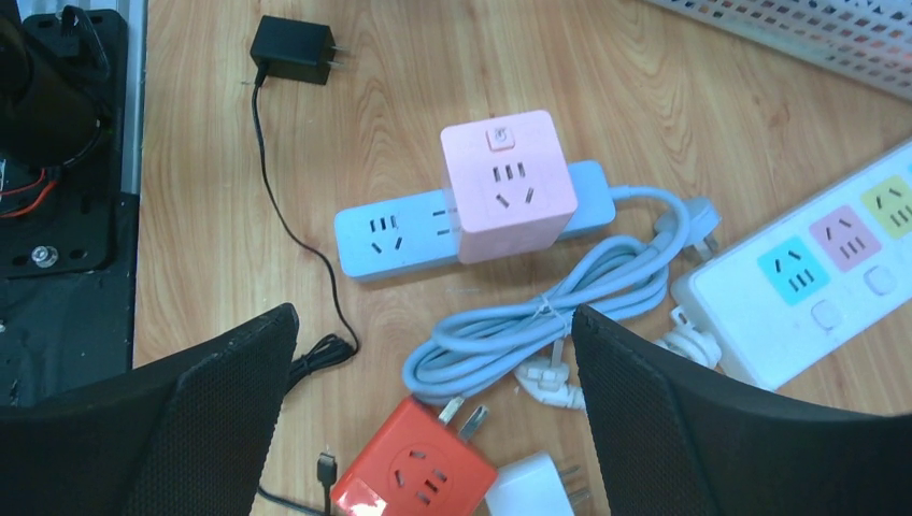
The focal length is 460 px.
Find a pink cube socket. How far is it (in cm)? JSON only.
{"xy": [508, 185], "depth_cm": 23.0}
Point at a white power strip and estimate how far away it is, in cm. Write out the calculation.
Position in the image: (812, 280)
Edges: (789, 213), (860, 331)
Span in pixels = sqrt((860 - 789)^2 + (331 - 213)^2) = 138 px
True span: about 7.9 cm
Depth = focal length * true span / span in pixels = 460 * 7.9 / 138 = 26.3 cm
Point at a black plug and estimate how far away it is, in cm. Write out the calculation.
Position in the image: (293, 48)
Edges: (252, 45), (334, 56)
Span in pixels = sqrt((334 - 252)^2 + (56 - 45)^2) = 83 px
True span: about 5.5 cm
Depth = focal length * true span / span in pixels = 460 * 5.5 / 83 = 30.5 cm
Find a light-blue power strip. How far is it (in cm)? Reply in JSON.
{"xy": [394, 233], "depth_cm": 28.4}
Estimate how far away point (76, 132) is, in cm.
29.4
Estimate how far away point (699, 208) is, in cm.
28.7
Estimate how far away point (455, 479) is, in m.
0.219
